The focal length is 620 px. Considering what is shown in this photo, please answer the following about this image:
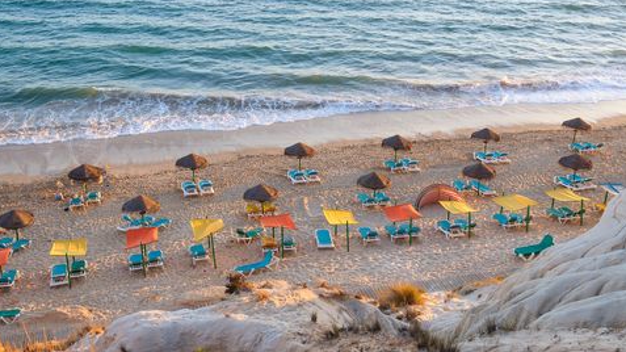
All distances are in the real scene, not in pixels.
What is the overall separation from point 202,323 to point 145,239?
7.44 meters

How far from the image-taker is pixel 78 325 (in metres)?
13.5

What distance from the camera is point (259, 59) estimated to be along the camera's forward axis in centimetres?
3680

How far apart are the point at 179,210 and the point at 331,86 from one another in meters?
15.8

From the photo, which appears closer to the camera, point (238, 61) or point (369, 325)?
point (369, 325)

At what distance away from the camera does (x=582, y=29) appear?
45372 mm

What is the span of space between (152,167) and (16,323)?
426 inches

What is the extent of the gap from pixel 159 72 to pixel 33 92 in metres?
6.75

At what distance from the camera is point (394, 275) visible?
52.4 ft

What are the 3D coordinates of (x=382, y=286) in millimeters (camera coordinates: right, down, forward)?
(1693, 2708, 15147)

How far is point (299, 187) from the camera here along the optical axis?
22.0 m

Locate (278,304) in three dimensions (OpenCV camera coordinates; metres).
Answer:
(-0.58, 2.17, 10.45)

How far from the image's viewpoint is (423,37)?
4188 centimetres

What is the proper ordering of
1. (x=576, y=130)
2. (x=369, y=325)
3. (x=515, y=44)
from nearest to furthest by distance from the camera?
(x=369, y=325) < (x=576, y=130) < (x=515, y=44)

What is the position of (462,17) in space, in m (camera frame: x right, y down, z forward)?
(11.09, -11.73, 46.49)

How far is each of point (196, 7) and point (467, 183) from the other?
30940 mm

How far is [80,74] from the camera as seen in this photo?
3375 cm

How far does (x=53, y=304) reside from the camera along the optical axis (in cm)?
1499

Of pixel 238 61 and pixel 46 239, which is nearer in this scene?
pixel 46 239

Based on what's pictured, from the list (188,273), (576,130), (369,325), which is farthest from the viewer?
(576,130)

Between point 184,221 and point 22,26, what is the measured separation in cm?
2854

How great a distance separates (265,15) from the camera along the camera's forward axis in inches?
1773
